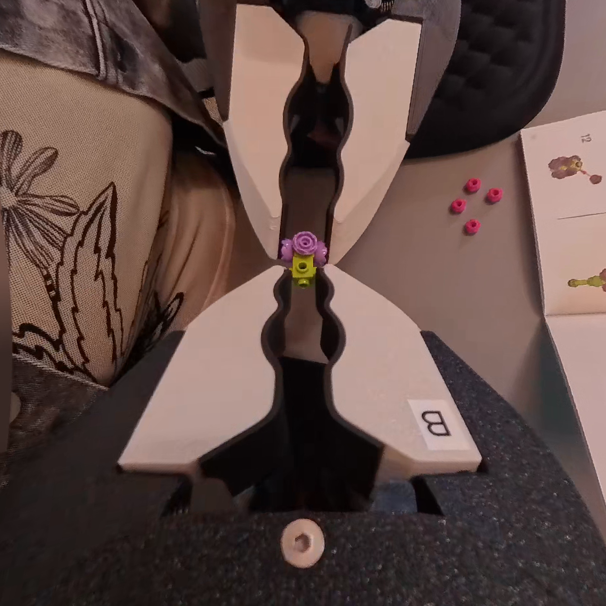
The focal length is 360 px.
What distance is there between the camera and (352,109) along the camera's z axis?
0.432 feet

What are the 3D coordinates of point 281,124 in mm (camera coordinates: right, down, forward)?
(-8, -67, 133)

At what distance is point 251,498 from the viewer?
0.202 meters

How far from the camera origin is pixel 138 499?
6.0 centimetres

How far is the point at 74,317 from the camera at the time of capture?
179 millimetres

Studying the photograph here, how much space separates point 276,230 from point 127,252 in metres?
0.103

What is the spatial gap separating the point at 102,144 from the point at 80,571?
0.194 metres

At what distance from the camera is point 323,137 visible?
0.633 ft

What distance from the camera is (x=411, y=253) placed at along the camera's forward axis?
0.205 meters

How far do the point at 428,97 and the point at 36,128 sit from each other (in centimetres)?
17.0

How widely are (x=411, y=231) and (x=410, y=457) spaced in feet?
0.538

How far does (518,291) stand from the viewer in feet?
0.591

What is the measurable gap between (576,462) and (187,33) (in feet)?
1.168

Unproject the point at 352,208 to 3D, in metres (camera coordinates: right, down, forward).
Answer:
(0.019, -0.037, 0.137)

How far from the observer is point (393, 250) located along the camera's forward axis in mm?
210

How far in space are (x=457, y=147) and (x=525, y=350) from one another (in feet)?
0.375

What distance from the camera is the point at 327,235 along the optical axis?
142 mm

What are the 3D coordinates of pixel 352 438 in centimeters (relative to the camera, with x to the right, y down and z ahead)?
(0.9, 2.5, 6.9)
